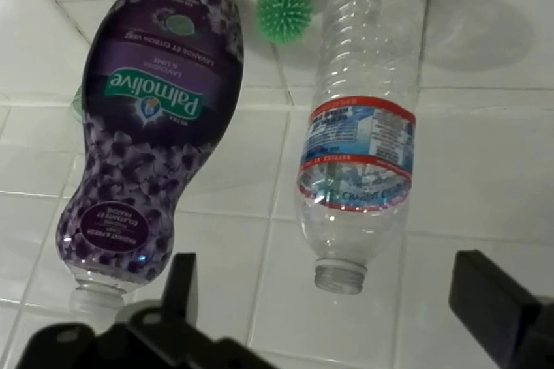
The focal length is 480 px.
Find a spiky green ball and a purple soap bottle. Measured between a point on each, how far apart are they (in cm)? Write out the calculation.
Spiky green ball: at (284, 10), depth ≈ 30.8 cm
Purple soap bottle: at (148, 120), depth ≈ 29.2 cm
Difference in the image plane ≈ 11.2 cm
Depth difference = 30.8 - 29.2 = 1.6 cm
Distance = √(difference in the image plane² + depth difference²) = √(11.2² + 1.6²) = 11.3 cm
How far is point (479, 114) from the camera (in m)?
0.397
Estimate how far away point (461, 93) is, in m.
0.384
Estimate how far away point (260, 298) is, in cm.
39.2
